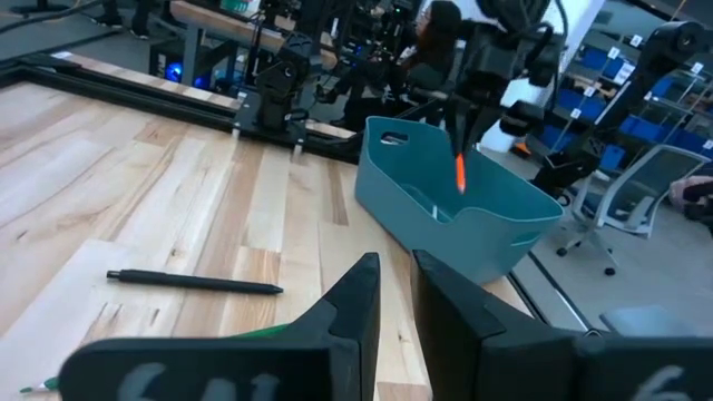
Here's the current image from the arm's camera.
Can you tell if the spot at [367, 345] is closer to the camera than the spot at [546, 59]? Return a boolean. -> True
how far away is the spot at [655, 165] from the camera in this shot
[centimeters] No need to be exact. -> 264 cm
Guess how far the spot at [611, 294] is from the lens. [centimeters] No need to be exact. -> 252 cm
Where along the depth axis is the spot at [221, 343], counting from the camera, in centimeters? No need to be exact. -> 4 cm
